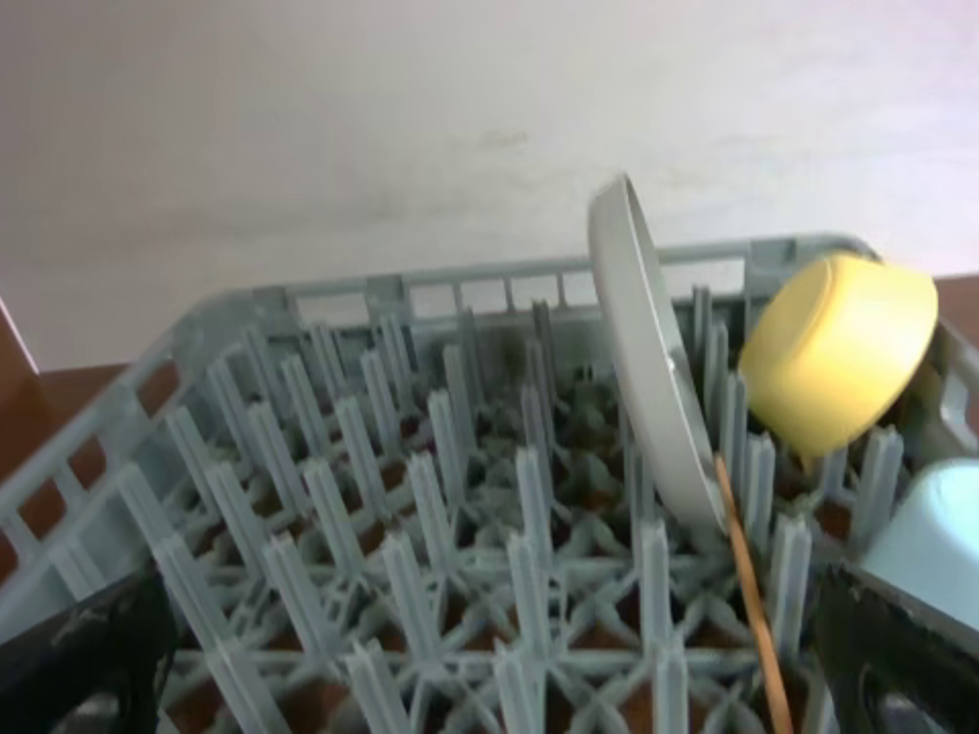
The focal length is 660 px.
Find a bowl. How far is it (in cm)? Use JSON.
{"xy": [841, 351], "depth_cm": 32.8}
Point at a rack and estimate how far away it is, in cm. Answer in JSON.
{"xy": [253, 325], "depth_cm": 53.5}
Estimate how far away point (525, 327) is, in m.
0.51
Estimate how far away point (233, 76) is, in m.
0.55
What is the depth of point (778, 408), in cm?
35.8
